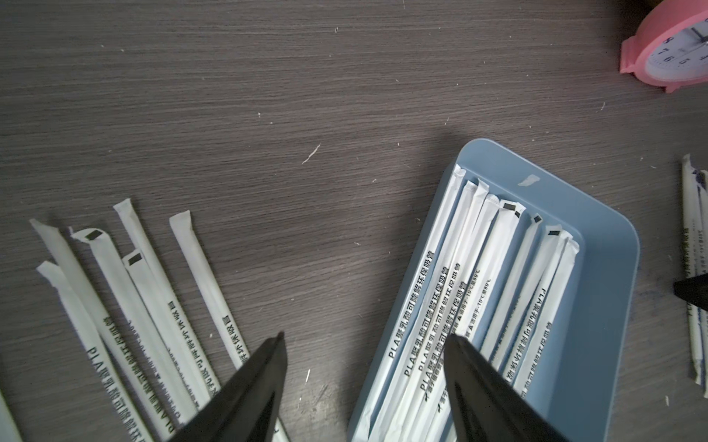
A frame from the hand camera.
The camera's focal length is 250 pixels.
What's the range from the camera to the surface at (569, 163)? In mm, please. A rough figure will do. About 268 mm.
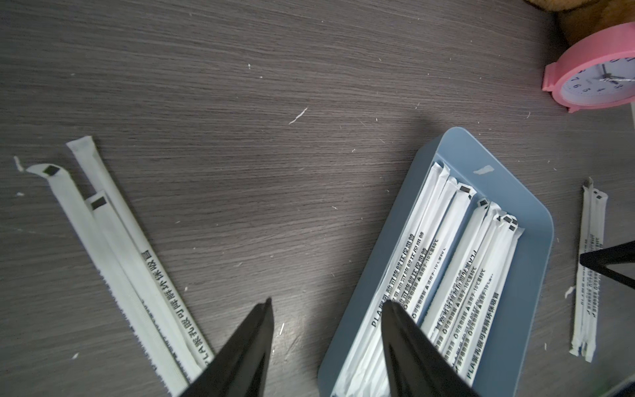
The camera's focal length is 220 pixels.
What's the range from the camera to the storage box at (480, 151)? In mm, please. A rough figure will do. About 220 mm.
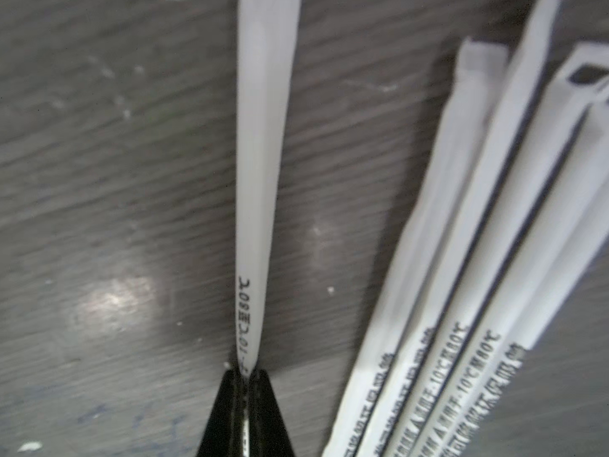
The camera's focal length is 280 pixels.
What's the range from the camera to the surface at (383, 280)? In mm, please. A rough figure will do. About 91 mm.
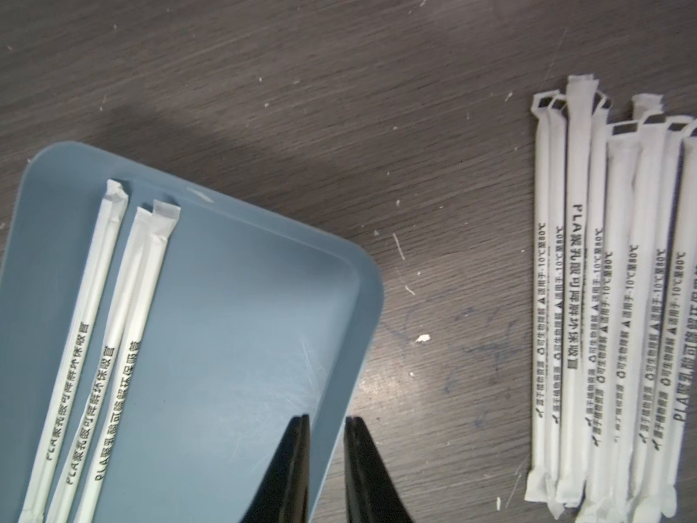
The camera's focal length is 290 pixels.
What's the range from the camera to the storage box at (223, 317)? In mm, please. A rough figure will do. About 177 mm.
